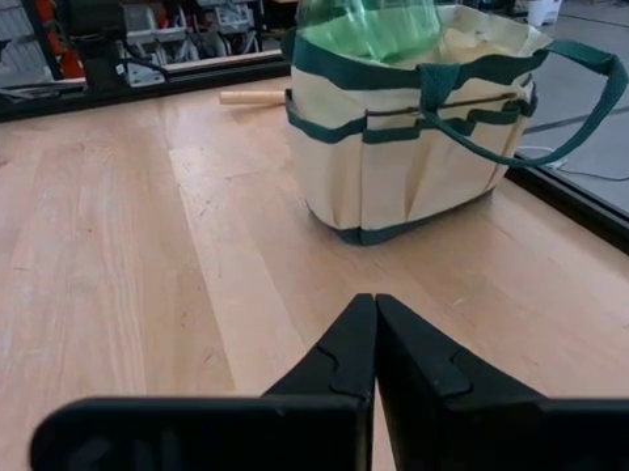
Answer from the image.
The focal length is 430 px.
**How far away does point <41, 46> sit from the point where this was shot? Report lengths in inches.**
approx. 92.4 in

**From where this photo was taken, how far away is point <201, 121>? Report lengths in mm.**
approx. 573 mm

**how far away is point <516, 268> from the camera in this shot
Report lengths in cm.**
approx. 30.7 cm

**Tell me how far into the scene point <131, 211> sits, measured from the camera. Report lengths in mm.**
approx. 399 mm

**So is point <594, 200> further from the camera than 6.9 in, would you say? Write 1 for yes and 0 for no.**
1

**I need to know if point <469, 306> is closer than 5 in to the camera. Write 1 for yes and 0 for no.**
0

